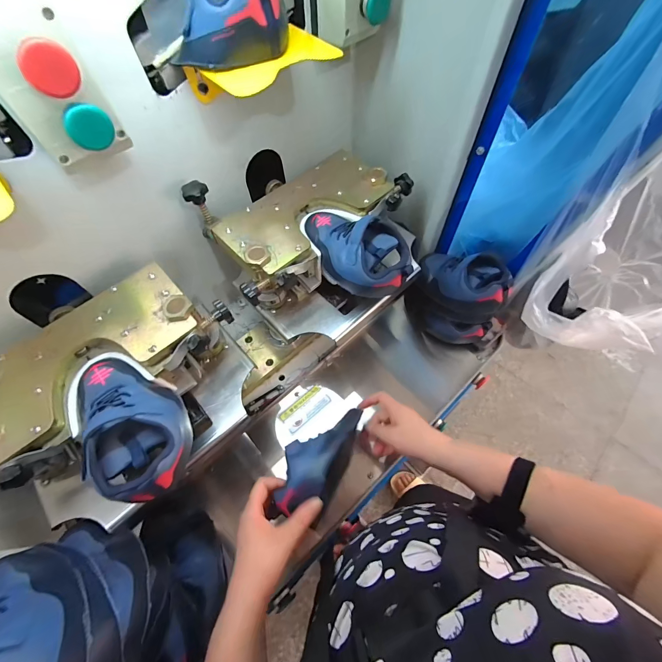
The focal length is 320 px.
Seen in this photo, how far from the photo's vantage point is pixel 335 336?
0.510 meters

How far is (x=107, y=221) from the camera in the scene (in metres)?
0.444

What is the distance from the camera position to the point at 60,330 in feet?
1.347

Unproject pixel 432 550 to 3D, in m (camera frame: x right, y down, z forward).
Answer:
(0.097, 0.209, 0.304)

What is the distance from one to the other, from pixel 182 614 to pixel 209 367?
0.313 metres

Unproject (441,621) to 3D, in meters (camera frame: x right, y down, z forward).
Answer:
(0.075, 0.198, 0.217)

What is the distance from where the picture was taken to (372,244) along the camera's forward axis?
0.452 m

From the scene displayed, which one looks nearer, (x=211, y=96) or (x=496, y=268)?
(x=211, y=96)

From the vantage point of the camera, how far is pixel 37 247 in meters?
0.399

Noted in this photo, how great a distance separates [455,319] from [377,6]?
46.7 centimetres

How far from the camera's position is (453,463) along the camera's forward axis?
0.403m

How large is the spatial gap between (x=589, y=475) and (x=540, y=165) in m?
1.292

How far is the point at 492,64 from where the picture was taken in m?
0.388

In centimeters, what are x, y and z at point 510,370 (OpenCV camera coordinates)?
(81.7, 18.0, 145.5)

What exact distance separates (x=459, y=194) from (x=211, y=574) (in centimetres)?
71.5

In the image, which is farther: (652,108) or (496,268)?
(496,268)

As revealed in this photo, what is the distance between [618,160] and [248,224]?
0.479m

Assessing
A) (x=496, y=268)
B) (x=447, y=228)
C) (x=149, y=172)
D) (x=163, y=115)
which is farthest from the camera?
(x=447, y=228)

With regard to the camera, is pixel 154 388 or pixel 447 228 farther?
pixel 447 228

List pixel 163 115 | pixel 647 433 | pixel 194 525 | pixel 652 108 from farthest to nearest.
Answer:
pixel 647 433
pixel 194 525
pixel 163 115
pixel 652 108

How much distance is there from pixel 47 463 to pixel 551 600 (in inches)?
21.28

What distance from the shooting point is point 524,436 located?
133.1 centimetres

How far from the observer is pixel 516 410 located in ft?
4.650
